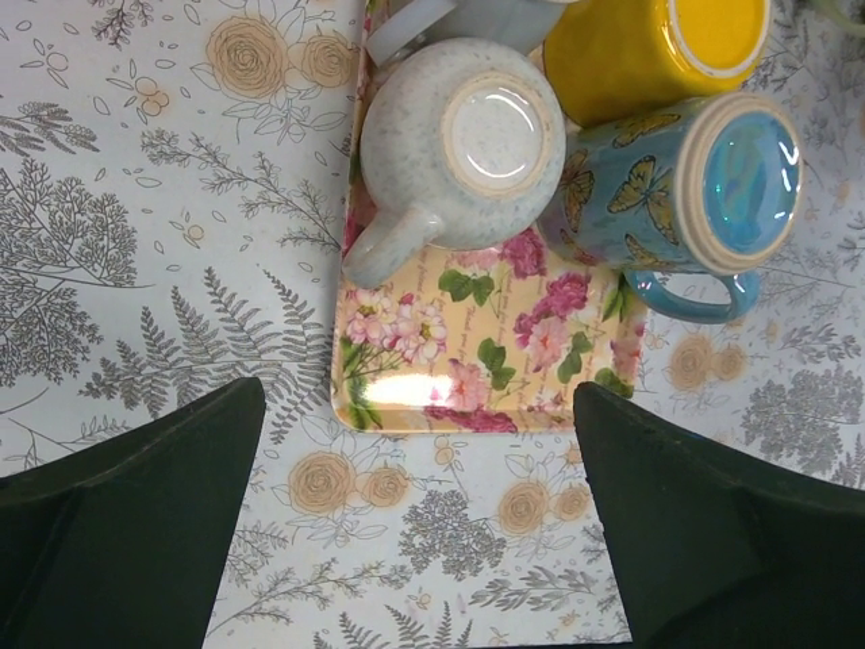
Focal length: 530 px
Answer false or true: the yellow mug located at 619,57 is to the right of the speckled white mug located at 464,127. -> true
Which way would a fan aimed from the yellow mug located at 619,57 at the speckled white mug located at 464,127 push the air, left or right as seen by the camera? -> left
